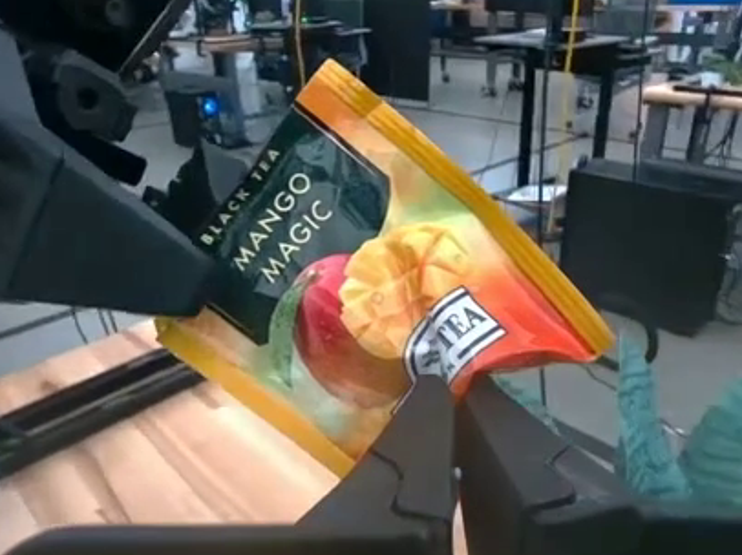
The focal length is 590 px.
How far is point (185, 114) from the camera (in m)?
4.886
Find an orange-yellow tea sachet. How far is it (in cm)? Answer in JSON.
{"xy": [390, 287], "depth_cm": 11.0}
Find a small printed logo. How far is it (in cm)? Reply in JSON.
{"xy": [459, 331], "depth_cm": 10.5}
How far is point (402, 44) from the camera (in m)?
5.236
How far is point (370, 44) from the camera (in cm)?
532.8
